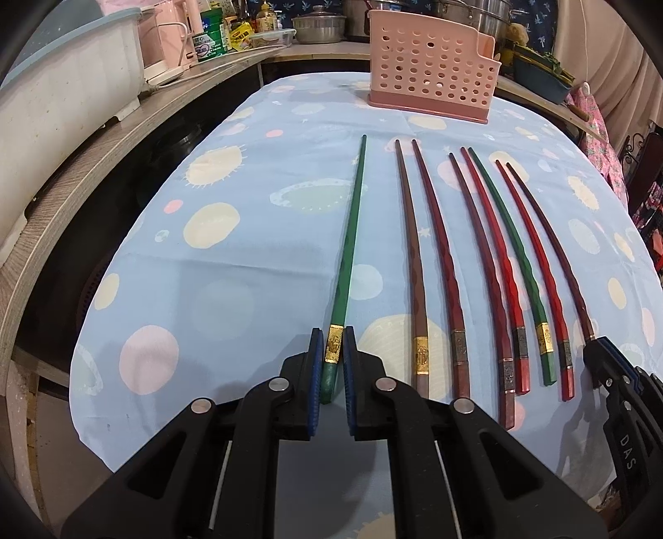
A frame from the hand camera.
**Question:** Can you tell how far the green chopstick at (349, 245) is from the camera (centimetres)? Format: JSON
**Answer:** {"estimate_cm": 16.0}

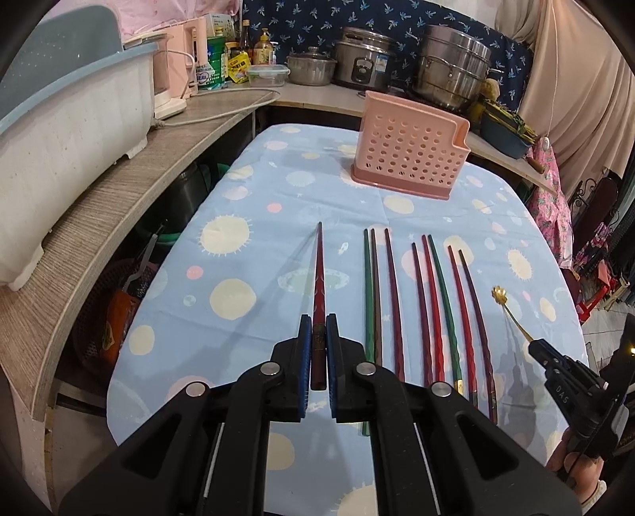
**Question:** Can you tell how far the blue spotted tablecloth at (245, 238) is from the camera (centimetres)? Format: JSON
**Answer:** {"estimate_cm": 28.5}

